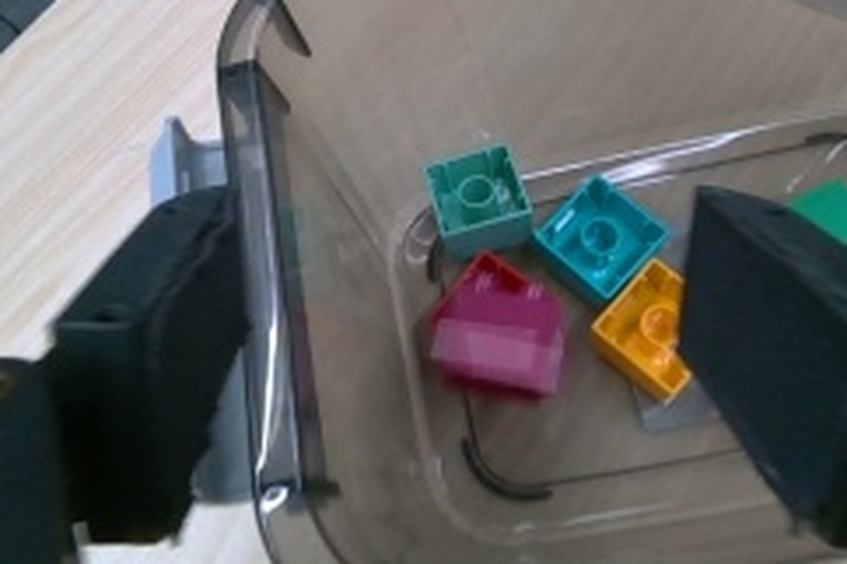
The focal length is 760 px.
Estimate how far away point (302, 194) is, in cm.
18.8
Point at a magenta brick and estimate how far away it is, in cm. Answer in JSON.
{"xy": [498, 327], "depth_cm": 25.0}
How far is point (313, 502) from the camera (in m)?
0.14
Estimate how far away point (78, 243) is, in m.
0.32
